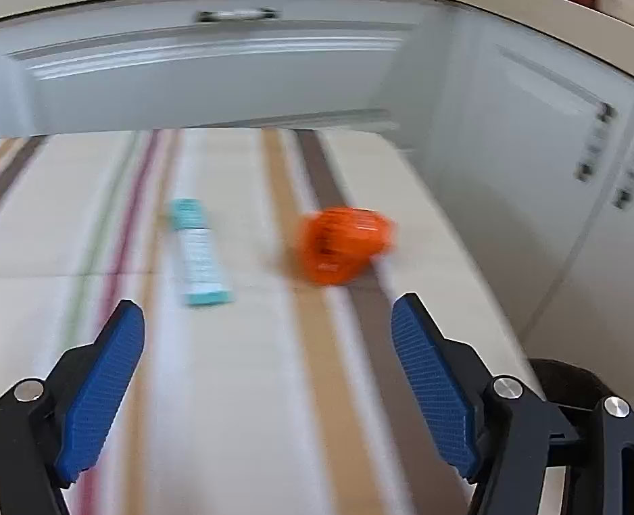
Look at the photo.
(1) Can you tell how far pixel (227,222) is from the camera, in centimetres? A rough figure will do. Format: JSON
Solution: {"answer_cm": 29}
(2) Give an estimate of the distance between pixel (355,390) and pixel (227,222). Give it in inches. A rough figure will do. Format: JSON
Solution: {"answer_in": 6}
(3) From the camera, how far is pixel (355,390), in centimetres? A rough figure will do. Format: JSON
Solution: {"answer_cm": 20}
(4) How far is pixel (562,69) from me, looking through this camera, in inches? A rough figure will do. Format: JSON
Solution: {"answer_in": 19}
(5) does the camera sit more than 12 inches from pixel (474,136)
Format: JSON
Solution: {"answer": true}
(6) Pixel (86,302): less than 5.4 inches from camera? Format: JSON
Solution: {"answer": false}
